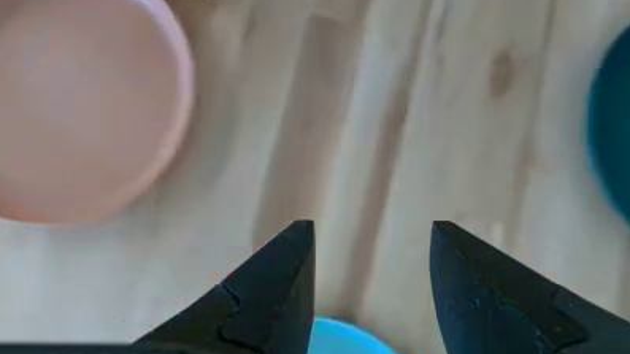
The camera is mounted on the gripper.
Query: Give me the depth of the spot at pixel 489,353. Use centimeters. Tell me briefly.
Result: I'd estimate 7.7 cm.
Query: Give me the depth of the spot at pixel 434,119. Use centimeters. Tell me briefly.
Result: I'd estimate 37.7 cm.
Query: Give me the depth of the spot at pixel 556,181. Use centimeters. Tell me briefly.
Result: I'd estimate 37.7 cm.
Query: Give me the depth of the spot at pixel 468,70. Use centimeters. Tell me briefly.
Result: I'd estimate 38.1 cm.
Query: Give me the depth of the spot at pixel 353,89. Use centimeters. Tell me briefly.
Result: I'd estimate 37.6 cm.
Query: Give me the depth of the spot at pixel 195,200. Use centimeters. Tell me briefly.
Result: I'd estimate 36.4 cm.
